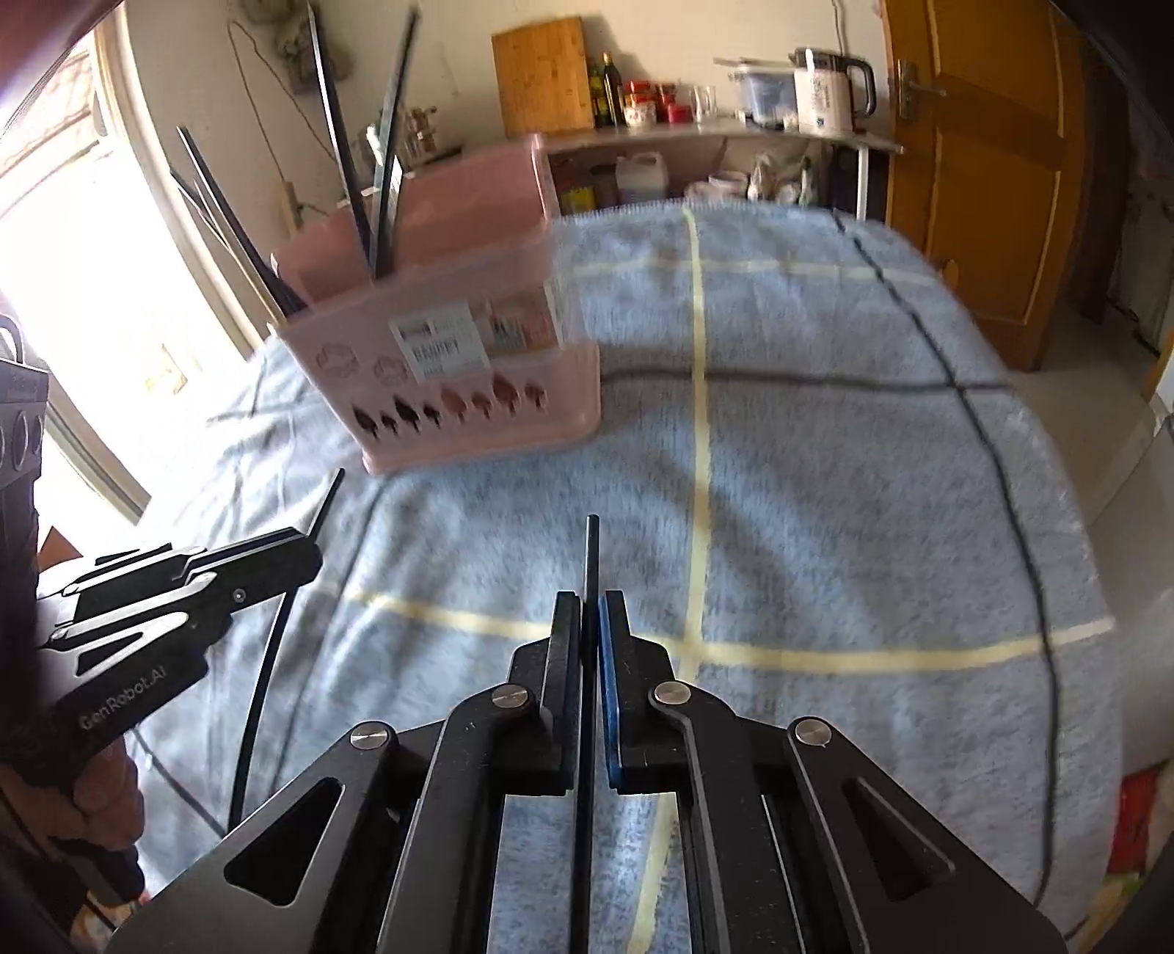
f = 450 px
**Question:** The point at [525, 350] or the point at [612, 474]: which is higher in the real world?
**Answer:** the point at [525, 350]

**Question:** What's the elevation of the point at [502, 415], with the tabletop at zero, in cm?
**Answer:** approx. 1.9cm

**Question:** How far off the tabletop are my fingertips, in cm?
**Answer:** approx. 3.7cm

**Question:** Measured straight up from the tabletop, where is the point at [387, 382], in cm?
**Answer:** approx. 5.4cm

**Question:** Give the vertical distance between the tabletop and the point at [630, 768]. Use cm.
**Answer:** approx. 8.1cm

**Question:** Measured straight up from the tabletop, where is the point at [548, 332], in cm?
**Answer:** approx. 6.0cm

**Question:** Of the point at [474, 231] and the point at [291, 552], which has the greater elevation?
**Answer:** the point at [474, 231]

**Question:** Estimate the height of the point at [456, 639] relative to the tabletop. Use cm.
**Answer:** approx. 0.0cm

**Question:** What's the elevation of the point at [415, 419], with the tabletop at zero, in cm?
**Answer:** approx. 2.6cm

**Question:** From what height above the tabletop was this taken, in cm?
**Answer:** approx. 15.9cm

